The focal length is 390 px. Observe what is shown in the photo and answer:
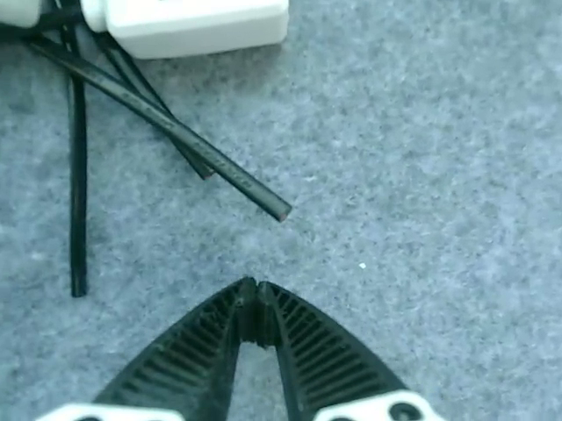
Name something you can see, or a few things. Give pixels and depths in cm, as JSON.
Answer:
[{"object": "white socket", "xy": [194, 21], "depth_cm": 10.7}]

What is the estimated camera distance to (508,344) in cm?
13.4

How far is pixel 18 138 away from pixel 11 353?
6.9 centimetres

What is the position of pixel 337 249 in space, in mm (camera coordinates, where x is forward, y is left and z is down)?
(131, -15, 13)

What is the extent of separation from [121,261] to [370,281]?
0.081 meters

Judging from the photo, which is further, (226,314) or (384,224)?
(384,224)

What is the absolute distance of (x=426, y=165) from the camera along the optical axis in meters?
0.131

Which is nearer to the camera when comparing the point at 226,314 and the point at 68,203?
the point at 226,314

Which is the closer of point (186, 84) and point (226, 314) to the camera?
point (226, 314)

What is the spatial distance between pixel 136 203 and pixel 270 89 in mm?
57

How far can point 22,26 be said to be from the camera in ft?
0.375

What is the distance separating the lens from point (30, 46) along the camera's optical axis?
120mm

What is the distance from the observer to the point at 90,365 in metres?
0.128

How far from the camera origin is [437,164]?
132 mm

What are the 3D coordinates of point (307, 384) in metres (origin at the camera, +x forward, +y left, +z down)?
(0.082, -0.003, 0.036)

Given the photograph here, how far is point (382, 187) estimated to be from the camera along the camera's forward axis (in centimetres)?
13.1

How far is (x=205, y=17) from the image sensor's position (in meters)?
0.106

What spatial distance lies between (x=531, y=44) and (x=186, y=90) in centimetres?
11.5
